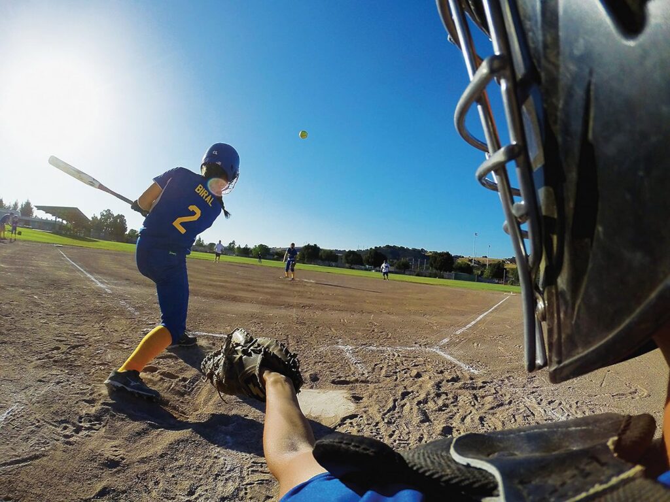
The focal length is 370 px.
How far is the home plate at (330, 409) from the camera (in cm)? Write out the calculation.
Edges: (299, 406), (355, 408)
Physical size ≈ 33.2 cm
Apparent size = sqrt((355 - 299)^2 + (408 - 406)^2) = 56 px
Distance = focal length * physical size / apparent size = 370 * 33.2 / 56 = 219.4 cm
